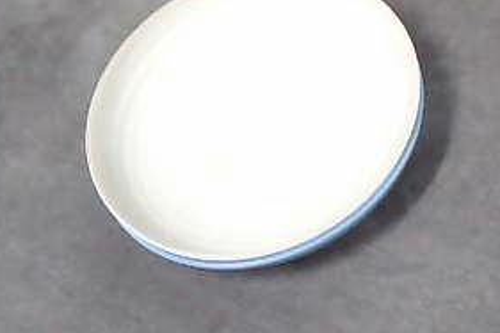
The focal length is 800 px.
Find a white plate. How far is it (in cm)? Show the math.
Pixel: (251, 113)
Endpoints: (101, 195), (411, 40)
Apparent size = √((411 - 101)² + (195 - 40)²) = 347 px
True size ≈ 20.2 cm
Distance from the camera = focal length · true size / apparent size = 800 · 20.2 / 347 = 46.6 cm
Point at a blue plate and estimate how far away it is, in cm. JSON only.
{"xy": [376, 191], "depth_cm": 42.0}
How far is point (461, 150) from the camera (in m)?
0.447
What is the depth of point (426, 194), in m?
0.440
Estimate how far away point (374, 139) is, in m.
0.452
